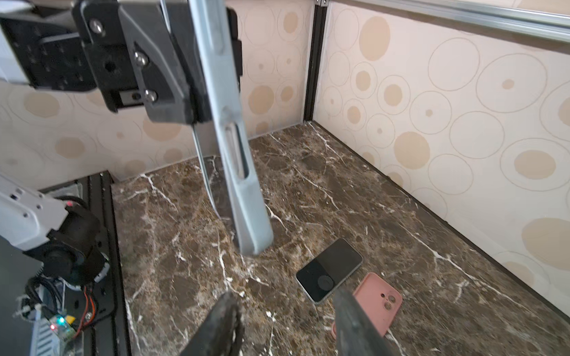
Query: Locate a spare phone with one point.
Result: (329, 274)
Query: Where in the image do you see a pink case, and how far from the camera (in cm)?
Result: (380, 300), 45.5 centimetres
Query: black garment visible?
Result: No.
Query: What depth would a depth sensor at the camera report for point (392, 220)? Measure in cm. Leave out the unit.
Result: 59.8
